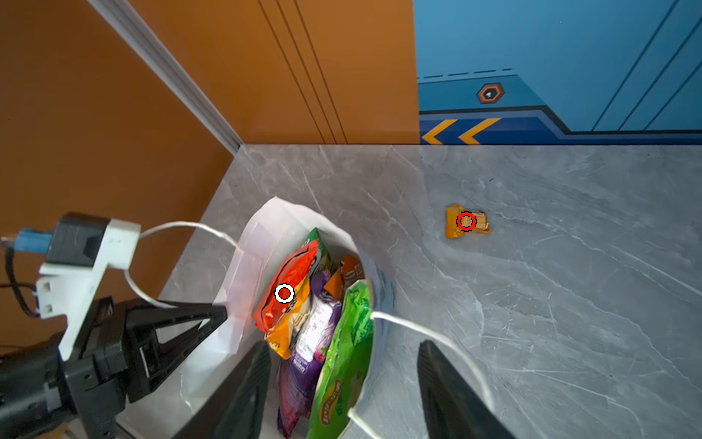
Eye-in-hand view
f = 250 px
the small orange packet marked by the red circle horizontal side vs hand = right
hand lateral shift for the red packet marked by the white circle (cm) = left 6
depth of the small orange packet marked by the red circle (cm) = 47
